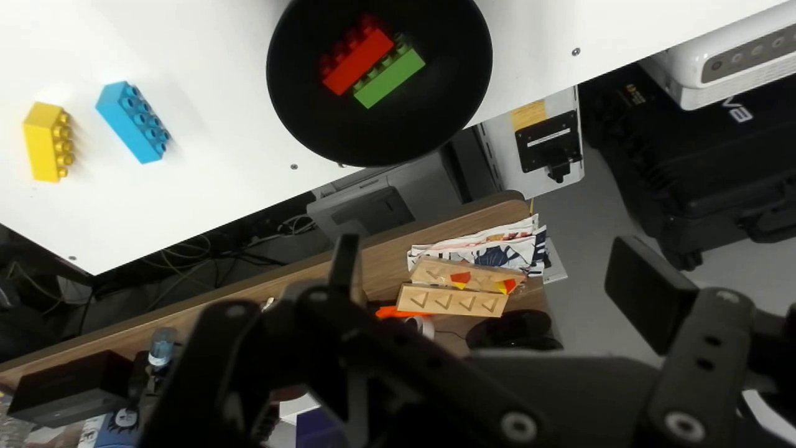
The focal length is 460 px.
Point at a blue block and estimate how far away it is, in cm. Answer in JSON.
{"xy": [132, 125], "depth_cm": 38.1}
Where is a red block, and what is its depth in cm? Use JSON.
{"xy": [357, 63], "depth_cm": 36.4}
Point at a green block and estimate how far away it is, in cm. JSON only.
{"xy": [390, 78], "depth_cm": 38.0}
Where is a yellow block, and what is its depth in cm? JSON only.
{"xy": [43, 143], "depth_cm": 38.1}
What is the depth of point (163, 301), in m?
1.778
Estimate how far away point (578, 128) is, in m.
1.057
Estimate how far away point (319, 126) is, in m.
0.392
